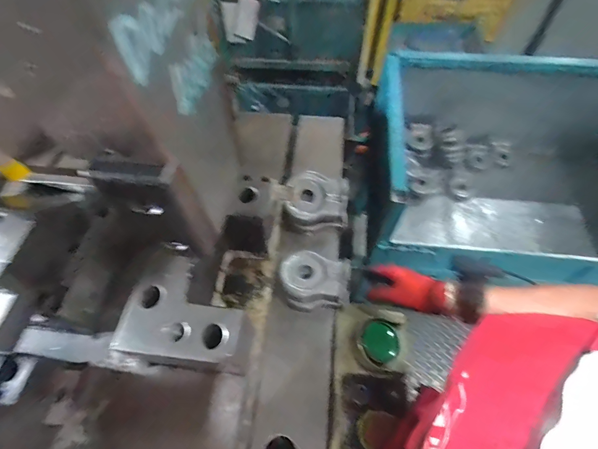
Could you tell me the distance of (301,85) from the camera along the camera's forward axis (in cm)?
165.0

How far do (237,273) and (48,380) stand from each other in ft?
0.97

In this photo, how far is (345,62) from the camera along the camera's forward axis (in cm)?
163.1

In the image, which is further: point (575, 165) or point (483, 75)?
point (575, 165)

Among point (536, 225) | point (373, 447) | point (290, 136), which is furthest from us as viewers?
point (536, 225)

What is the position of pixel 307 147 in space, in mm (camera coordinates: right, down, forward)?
(21, -196, 815)

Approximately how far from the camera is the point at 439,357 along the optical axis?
19.23 inches

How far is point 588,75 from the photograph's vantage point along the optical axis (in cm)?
87.5

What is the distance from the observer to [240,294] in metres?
0.57

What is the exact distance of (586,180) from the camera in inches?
50.66

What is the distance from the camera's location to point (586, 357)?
0.21 metres

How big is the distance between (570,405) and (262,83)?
5.656 feet

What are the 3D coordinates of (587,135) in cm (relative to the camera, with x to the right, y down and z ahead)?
(97.9, -30.3, 108.3)

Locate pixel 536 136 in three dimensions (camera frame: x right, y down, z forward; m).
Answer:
(0.837, -0.309, 1.127)

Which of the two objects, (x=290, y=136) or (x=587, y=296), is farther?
(x=290, y=136)

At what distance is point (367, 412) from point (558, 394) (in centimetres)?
35.9

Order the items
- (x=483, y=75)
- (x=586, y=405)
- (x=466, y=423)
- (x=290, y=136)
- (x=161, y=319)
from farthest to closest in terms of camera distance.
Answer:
1. (x=483, y=75)
2. (x=290, y=136)
3. (x=161, y=319)
4. (x=466, y=423)
5. (x=586, y=405)

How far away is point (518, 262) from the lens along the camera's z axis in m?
0.86

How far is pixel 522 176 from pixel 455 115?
37.1cm

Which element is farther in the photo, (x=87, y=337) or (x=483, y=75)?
(x=483, y=75)

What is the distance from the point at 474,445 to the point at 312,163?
0.68m

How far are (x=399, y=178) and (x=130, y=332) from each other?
1.05m

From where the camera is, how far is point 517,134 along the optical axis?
1139 mm
